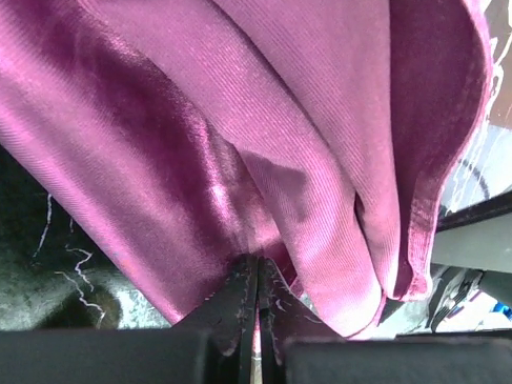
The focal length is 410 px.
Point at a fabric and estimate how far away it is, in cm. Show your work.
Pixel: (213, 109)
Endpoints: (5, 146), (463, 146)
Apparent size = 463 - 5 = 458 px
Actual size ≈ 9.8 cm
Depth = focal length · actual size / apparent size = 410 · 9.8 / 458 = 8.8 cm
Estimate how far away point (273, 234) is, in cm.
12.9
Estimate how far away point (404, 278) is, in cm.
13.4
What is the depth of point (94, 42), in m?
0.08
